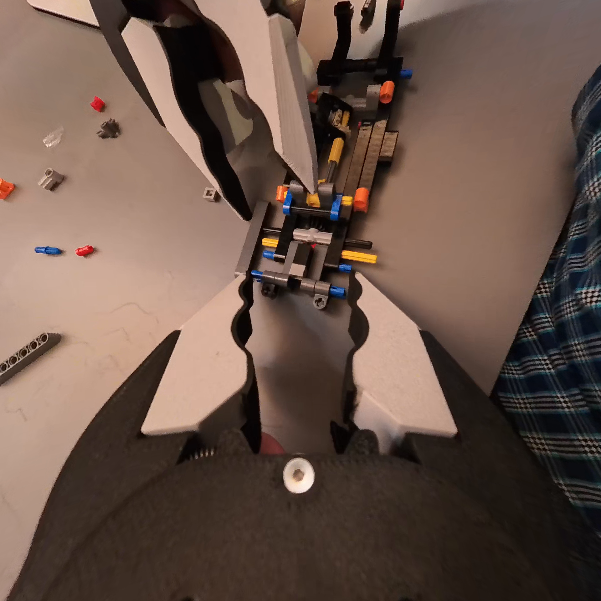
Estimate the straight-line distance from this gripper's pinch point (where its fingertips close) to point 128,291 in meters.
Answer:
0.120

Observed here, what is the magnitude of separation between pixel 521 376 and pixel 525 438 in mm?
33

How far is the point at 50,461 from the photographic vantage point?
155 millimetres

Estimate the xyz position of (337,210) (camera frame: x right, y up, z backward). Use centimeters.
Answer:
(2.0, 4.9, -13.6)

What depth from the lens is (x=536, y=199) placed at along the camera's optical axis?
0.484 ft

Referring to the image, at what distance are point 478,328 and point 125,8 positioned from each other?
9.13 inches

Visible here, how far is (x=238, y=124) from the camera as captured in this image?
16.4 centimetres

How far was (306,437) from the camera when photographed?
0.138 metres

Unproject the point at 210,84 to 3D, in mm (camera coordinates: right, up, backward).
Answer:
(-51, 123, -144)

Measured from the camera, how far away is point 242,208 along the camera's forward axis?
0.159m

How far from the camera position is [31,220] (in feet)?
0.645

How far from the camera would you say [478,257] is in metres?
0.146

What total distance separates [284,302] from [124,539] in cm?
12.2

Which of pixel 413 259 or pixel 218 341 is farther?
pixel 413 259

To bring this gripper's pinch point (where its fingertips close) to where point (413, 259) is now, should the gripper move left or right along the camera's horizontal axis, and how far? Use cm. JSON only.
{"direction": "right", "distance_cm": 6.7}

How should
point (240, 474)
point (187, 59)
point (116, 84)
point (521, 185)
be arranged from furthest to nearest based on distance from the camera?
point (116, 84)
point (521, 185)
point (187, 59)
point (240, 474)

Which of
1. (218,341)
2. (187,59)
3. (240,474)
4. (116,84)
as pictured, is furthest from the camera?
(116,84)

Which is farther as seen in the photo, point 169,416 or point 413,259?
point 413,259

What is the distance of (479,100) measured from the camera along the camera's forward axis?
0.542 feet

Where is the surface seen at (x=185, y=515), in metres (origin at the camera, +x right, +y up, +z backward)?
(-0.020, -0.038, -0.044)

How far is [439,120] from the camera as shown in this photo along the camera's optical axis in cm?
16.7

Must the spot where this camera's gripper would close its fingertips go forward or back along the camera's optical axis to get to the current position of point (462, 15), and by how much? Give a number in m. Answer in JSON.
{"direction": "forward", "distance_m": 0.029}

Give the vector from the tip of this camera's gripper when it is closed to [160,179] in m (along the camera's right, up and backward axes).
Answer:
(-0.104, 0.075, -0.037)

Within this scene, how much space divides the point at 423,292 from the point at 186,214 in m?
0.165

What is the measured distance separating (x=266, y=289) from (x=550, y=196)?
0.573 ft

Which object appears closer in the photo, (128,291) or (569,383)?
(569,383)

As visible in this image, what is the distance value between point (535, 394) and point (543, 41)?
0.228m
